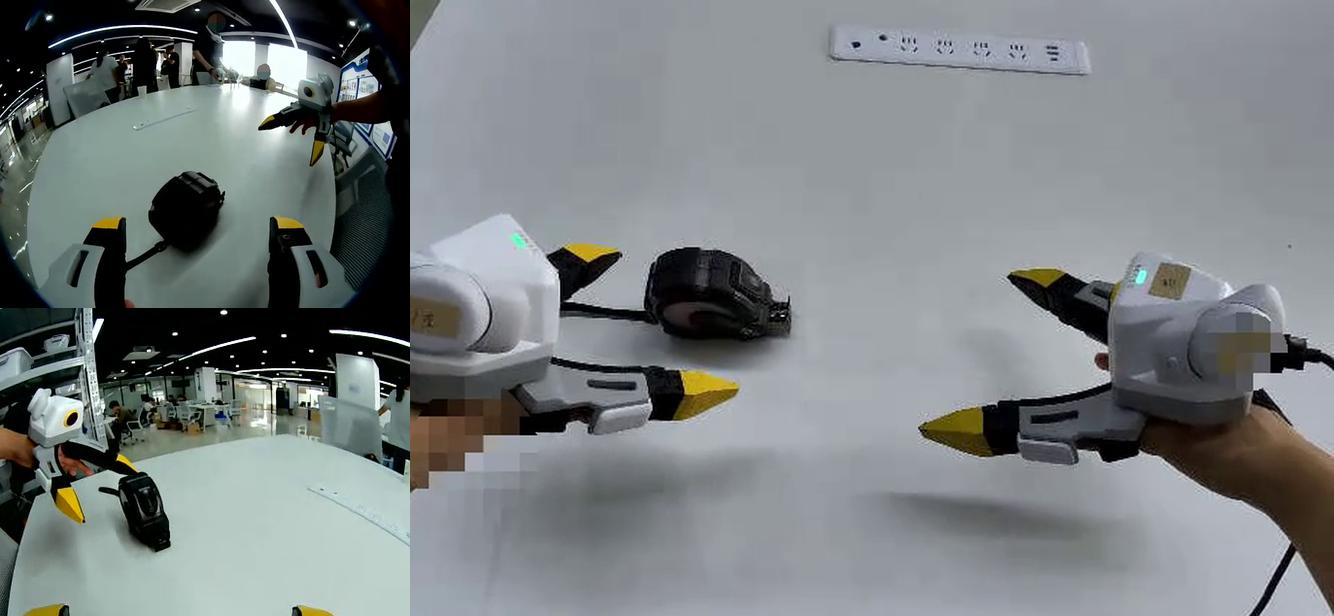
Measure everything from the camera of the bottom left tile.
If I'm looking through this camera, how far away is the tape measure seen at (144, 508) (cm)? 24.4 centimetres
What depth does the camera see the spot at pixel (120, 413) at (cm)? 469.5 centimetres
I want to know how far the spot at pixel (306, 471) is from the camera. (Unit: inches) 19.8 inches
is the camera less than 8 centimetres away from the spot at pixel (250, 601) No
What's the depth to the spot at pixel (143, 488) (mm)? 250 millimetres
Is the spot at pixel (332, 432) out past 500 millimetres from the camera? Yes
